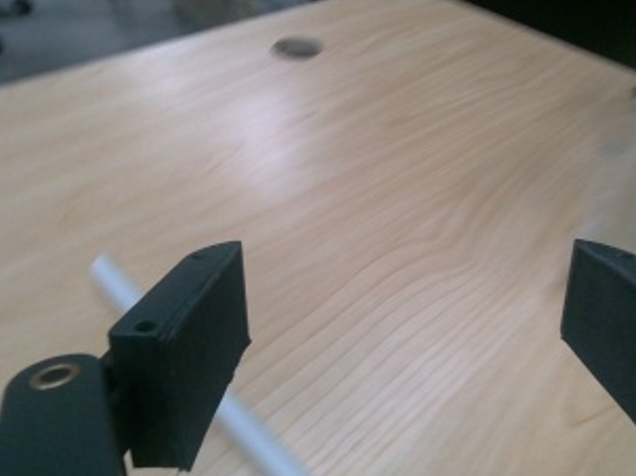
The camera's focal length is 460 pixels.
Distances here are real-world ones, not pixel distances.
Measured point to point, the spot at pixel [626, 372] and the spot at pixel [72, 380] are 3.5 inches apart.
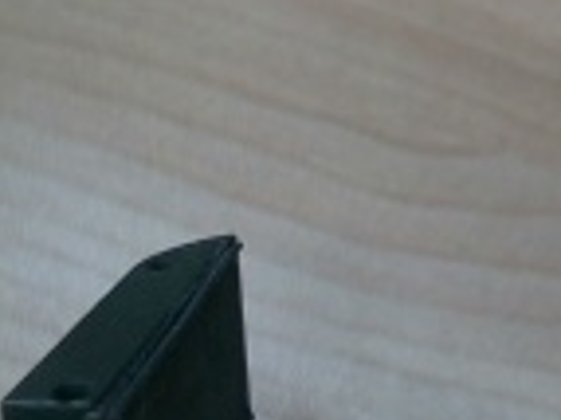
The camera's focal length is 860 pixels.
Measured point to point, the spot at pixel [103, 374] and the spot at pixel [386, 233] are 2.6 inches apart.
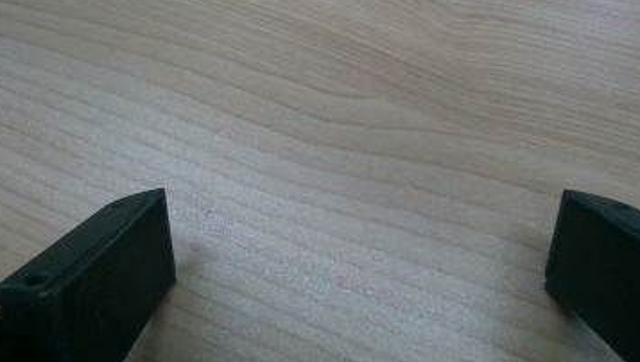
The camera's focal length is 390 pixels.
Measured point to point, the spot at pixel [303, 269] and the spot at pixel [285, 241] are 0.4 inches apart.
